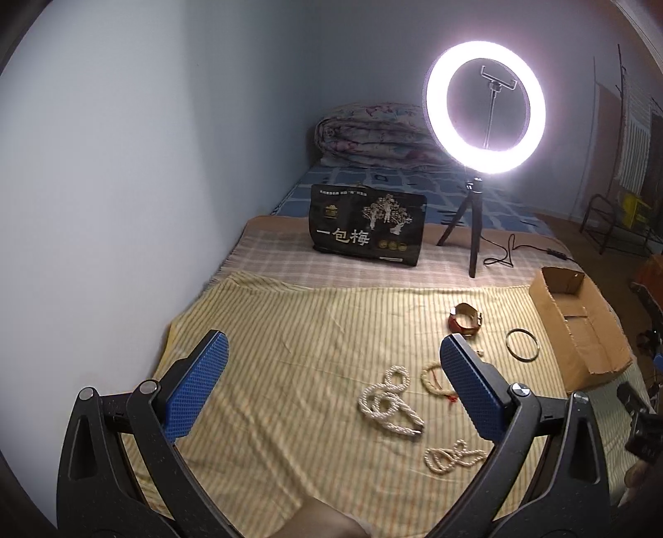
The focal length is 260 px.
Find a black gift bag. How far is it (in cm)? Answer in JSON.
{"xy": [351, 221], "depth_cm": 51.5}
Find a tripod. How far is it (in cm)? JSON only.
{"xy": [473, 198], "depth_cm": 45.3}
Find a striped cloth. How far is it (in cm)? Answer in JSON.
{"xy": [279, 432], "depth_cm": 25.3}
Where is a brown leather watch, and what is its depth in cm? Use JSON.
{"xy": [463, 309], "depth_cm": 39.7}
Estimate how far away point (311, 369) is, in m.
0.329
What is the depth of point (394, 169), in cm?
116.2
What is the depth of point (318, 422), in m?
0.268
